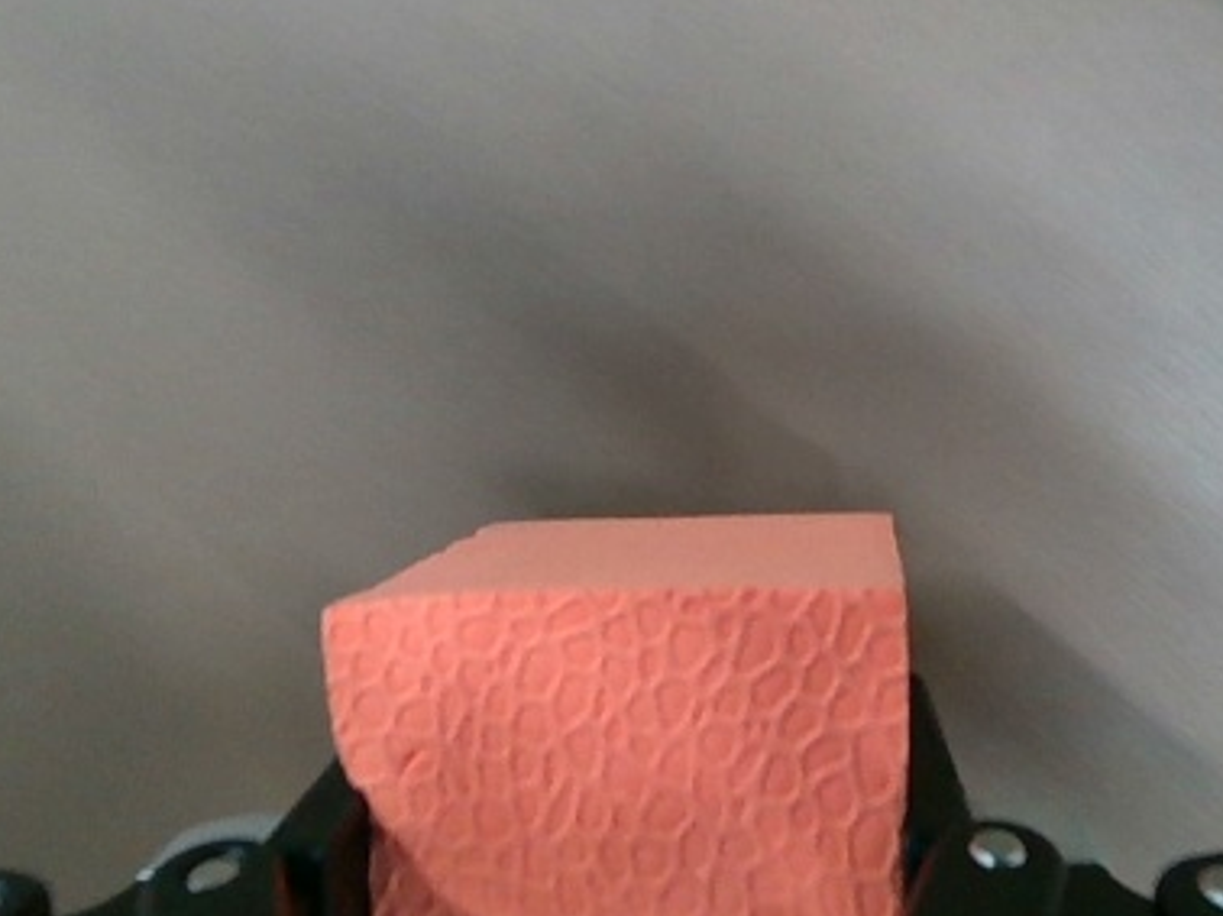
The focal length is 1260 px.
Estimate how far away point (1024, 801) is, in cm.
19.4
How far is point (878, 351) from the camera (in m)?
0.20
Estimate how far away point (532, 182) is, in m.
0.22
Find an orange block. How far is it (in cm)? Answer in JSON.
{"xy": [626, 733], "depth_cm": 12.4}
